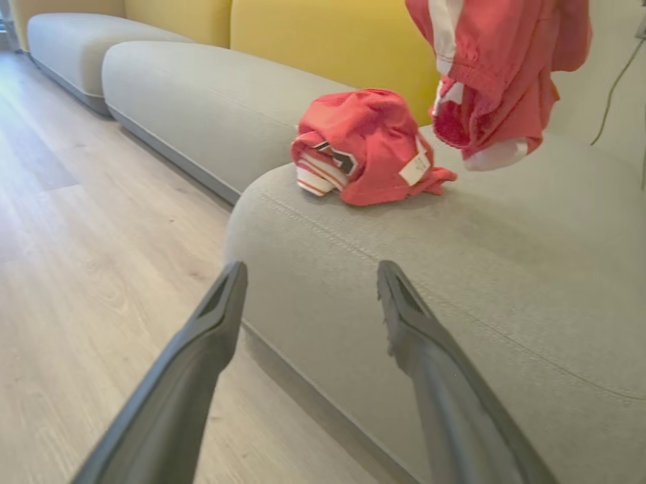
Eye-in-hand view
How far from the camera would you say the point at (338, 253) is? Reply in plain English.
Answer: The distance between the lens and the point at (338, 253) is 14.9 inches.
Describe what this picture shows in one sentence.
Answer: A gripper is in front of a grey seat with a crumpled red and white garment on it, while more red and white fabric hangs into view at the upper right and yellow backrests stand behind.
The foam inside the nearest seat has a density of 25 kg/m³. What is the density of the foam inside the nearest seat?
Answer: 25 kg/m³
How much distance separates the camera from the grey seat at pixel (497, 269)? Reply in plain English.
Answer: The z-distance from the camera to the grey seat at pixel (497, 269) is 13.3 inches.
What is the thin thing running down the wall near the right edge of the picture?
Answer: It is a thin cable.
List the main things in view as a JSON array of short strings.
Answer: ["grey seats", "yellow backrests", "red and white garments", "wooden floor", "gripper fingers", "cable"]
